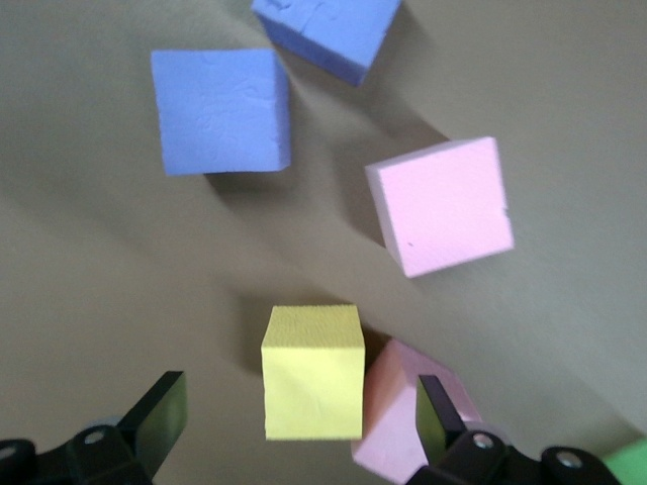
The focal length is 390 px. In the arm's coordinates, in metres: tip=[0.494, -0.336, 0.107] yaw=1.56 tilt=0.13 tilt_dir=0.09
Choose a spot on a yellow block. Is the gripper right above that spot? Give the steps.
Yellow block: pixel (313, 371)
Spot straight below the gripper: (310, 298)
Error right in the picture ~ 0.003 m
Error up in the picture ~ -0.023 m
Picture right, in the arm's axes = (cos(yaw), sin(yaw)) = (cos(1.56), sin(1.56)) = (0.011, 1.000)
Picture up, in the arm's axes = (-sin(yaw), cos(yaw)) = (-1.000, 0.011)
Move = error right * picture right + error up * picture up = 0.003 * (0.011, 1.000) + (-0.023) * (-1.000, 0.011) = (0.023, 0.003) m
Goal = tip + move = (0.494, -0.336) + (0.023, 0.003) = (0.517, -0.333) m
Distance to move = sqrt(0.023**2 + 0.003**2) = 0.023 m
Lined up (within 0.02 m)? 0.023 >= 0.02, so no
